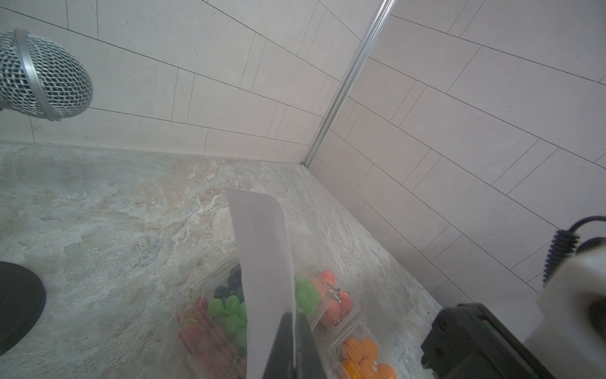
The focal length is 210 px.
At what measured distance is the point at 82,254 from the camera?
288 millimetres

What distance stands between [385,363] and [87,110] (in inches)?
29.01

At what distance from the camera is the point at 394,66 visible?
67.7 centimetres

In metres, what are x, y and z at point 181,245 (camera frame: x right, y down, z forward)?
(-0.194, 0.075, 0.364)

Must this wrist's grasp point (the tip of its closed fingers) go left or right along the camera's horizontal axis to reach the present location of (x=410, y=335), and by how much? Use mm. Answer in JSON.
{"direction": "right", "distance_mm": 245}

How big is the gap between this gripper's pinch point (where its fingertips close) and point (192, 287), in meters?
0.282

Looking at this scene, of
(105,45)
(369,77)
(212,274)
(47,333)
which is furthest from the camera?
(369,77)

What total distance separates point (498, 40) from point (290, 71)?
1.706 ft

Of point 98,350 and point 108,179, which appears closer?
point 98,350

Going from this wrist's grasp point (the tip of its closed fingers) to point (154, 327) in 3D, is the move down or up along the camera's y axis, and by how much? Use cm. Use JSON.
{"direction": "down", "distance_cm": 10.0}

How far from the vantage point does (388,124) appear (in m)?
0.704

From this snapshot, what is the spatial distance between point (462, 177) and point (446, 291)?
315 millimetres

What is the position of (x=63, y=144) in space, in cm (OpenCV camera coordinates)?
(-45.0, -10.1, 41.2)

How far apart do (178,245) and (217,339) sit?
180mm

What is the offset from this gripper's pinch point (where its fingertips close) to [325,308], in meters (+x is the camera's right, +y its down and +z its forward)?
(0.049, 0.108, 0.233)

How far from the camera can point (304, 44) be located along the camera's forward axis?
1.957 feet

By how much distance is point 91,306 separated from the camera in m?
0.252

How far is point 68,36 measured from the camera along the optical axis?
369 mm

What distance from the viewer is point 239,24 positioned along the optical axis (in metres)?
0.483

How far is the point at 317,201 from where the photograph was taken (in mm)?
703

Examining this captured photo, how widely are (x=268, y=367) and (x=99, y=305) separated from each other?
30.8 cm

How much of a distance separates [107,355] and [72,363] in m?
0.027

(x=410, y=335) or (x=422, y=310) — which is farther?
(x=422, y=310)

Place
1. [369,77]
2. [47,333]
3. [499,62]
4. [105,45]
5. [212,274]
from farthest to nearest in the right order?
[369,77]
[499,62]
[105,45]
[212,274]
[47,333]

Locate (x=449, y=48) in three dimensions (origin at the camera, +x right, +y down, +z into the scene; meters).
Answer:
(0.425, -0.386, 0.579)

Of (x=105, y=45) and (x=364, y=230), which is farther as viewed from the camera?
(x=364, y=230)

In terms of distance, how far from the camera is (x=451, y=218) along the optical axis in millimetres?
601
